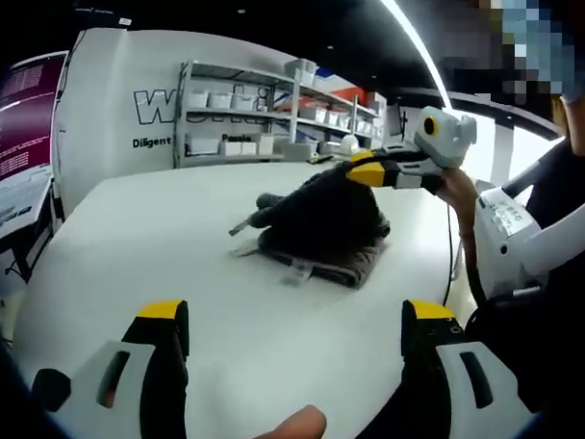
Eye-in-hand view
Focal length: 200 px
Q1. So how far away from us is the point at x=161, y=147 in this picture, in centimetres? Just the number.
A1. 213.1

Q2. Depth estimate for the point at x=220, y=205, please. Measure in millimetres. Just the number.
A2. 476

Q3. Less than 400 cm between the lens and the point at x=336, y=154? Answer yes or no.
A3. yes

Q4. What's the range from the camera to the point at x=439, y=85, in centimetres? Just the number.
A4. 262.4

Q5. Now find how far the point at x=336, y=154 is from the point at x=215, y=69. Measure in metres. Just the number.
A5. 1.874

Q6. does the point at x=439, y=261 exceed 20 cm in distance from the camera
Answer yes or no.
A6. yes

